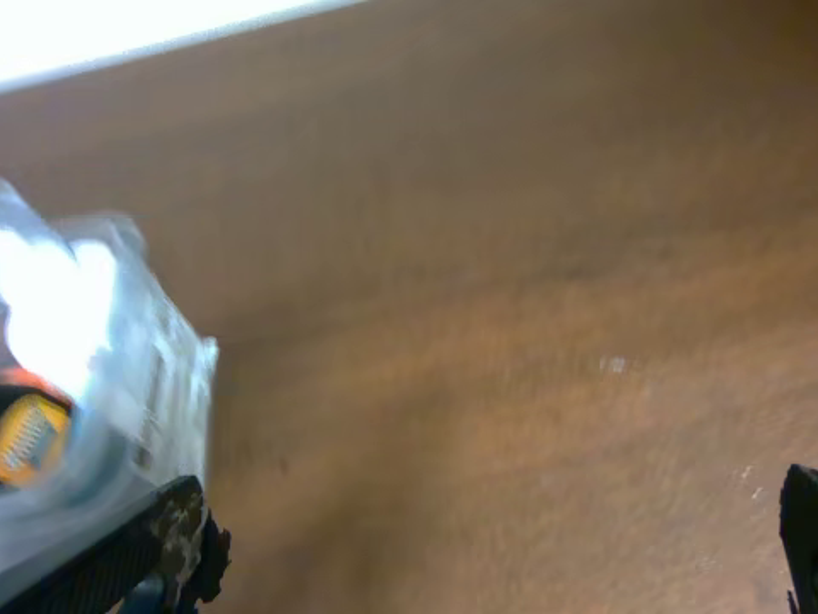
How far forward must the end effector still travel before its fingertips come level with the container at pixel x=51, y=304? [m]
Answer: 0.124 meters
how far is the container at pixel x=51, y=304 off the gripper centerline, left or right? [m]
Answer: 0.167 meters left
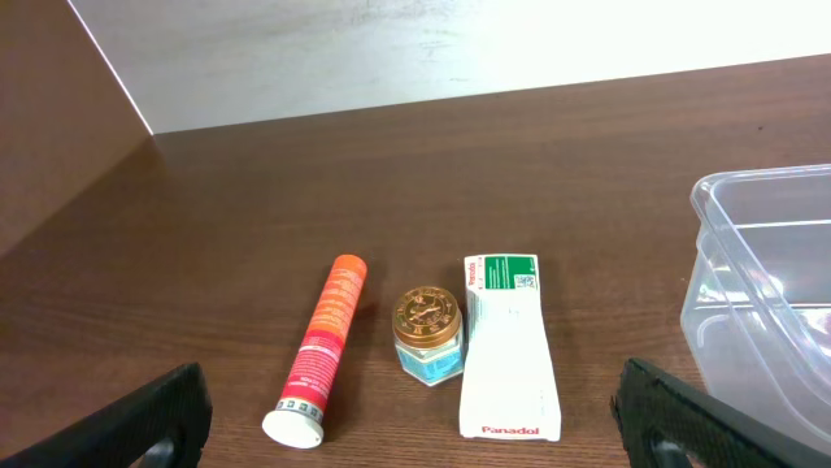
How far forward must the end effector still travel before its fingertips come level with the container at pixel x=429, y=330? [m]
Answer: 0.118 meters
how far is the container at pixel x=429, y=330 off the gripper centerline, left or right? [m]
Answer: 0.008 meters right
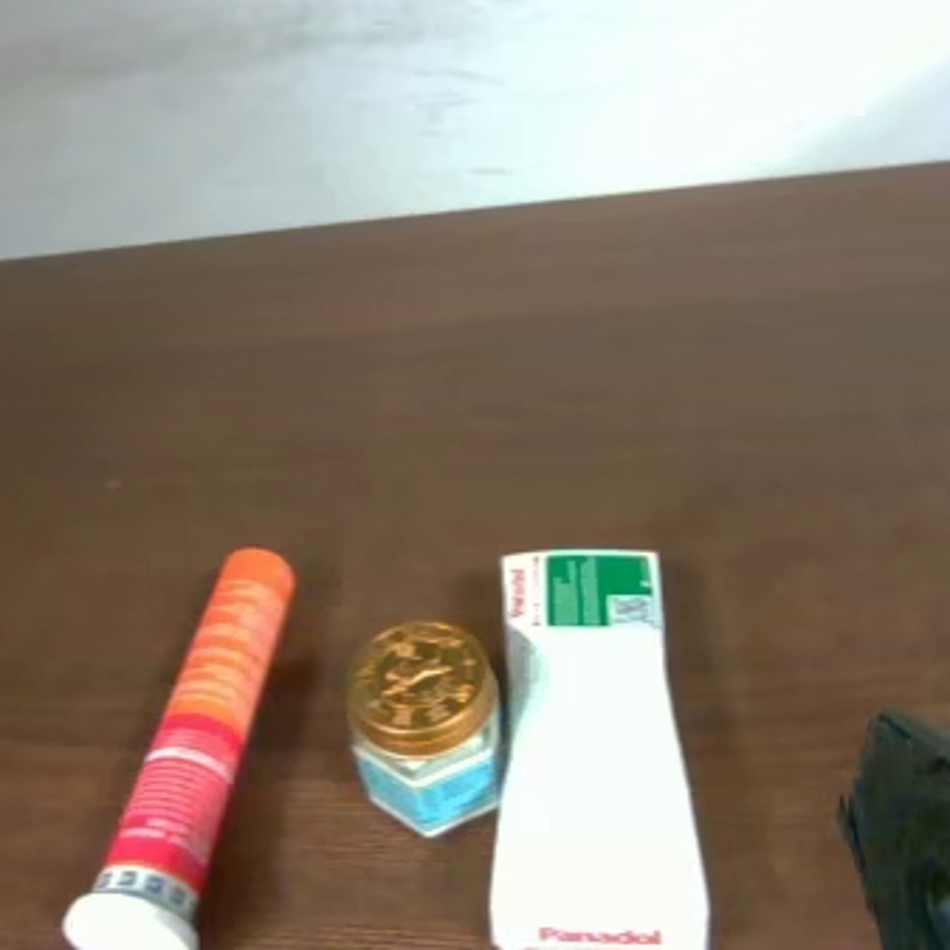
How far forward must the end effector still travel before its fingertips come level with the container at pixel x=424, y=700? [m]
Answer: 0.118 meters
